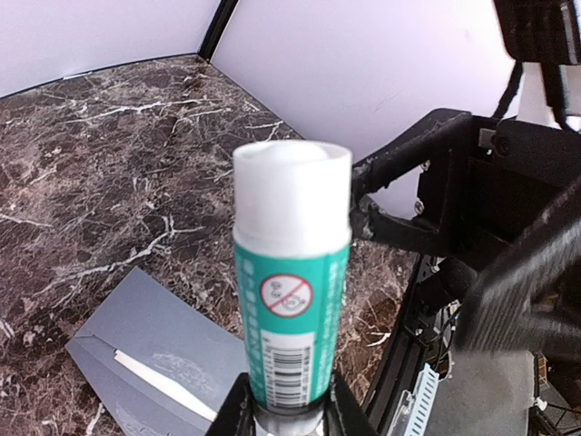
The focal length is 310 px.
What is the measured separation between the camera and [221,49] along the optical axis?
0.74 metres

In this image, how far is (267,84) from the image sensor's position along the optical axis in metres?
0.73

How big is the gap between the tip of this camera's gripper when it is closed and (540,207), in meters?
0.12

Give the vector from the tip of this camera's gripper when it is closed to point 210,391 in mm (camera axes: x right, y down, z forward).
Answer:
(-76, 120, 184)

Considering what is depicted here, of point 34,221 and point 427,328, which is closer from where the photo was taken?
point 34,221

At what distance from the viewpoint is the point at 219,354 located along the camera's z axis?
30.6cm

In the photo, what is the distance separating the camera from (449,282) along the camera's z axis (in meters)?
0.45

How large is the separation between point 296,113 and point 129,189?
1.556ft

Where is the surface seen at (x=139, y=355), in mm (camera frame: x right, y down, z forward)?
(-141, 134, 264)

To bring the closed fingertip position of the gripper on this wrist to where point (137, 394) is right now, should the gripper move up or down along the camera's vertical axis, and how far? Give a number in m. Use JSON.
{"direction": "down", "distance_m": 0.111}

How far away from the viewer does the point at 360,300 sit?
1.502ft

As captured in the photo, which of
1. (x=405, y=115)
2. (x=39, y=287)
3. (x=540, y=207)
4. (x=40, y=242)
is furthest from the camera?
(x=405, y=115)

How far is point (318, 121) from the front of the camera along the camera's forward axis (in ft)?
2.32

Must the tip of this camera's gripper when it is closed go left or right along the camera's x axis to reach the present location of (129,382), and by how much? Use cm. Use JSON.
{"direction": "left", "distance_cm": 14.8}

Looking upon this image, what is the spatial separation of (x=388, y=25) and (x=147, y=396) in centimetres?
71.4

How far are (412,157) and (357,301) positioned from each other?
37.7cm

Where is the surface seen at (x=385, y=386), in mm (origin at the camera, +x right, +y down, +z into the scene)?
(144, 233, 378)

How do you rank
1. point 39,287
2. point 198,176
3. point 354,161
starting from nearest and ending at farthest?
point 39,287
point 198,176
point 354,161

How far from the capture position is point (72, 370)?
0.22 meters

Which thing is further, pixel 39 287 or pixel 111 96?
pixel 111 96

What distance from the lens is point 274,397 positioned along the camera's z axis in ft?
0.22

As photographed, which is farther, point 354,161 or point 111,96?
point 354,161

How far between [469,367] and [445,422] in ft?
0.49

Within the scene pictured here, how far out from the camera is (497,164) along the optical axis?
11.3 cm

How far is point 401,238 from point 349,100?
594 mm

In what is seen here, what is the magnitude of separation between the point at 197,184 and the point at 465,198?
37.5cm

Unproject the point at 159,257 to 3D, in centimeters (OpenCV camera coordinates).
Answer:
(-14.4, 4.4, 34.4)
